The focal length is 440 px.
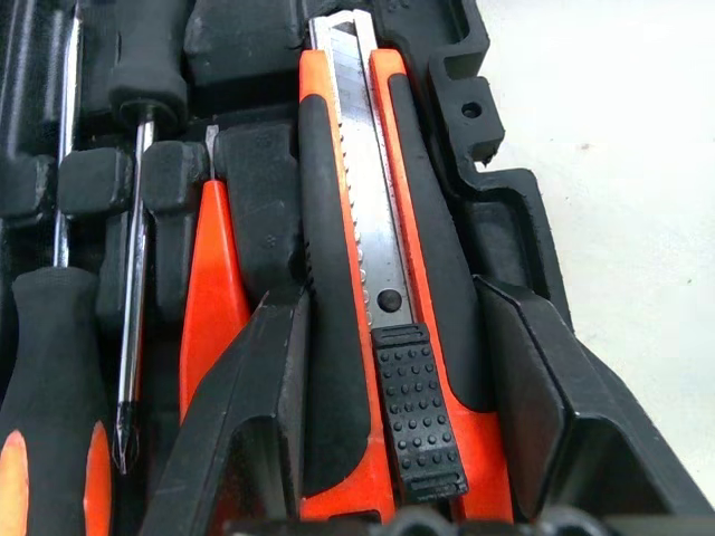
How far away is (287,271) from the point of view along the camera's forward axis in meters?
0.10

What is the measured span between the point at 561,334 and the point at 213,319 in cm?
6.9

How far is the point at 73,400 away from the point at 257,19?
0.11 meters

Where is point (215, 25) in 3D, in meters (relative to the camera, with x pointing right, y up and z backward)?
(-0.039, 0.069, -0.122)

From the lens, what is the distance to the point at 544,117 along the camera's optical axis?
126mm

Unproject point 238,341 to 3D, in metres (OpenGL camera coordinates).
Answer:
(-0.021, -0.013, -0.079)

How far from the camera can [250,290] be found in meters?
0.10

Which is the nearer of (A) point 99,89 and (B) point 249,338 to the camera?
(B) point 249,338

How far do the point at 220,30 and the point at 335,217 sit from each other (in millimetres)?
67

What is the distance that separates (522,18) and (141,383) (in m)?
0.15

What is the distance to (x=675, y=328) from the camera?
0.11m

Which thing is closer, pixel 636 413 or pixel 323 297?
pixel 636 413

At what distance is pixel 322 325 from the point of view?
0.09m

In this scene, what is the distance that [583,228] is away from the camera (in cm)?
11.5

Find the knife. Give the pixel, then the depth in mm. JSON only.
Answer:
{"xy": [370, 257], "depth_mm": 102}

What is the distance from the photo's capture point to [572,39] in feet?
0.44

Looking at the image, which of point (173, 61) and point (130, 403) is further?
point (173, 61)

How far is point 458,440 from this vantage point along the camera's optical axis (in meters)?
0.08
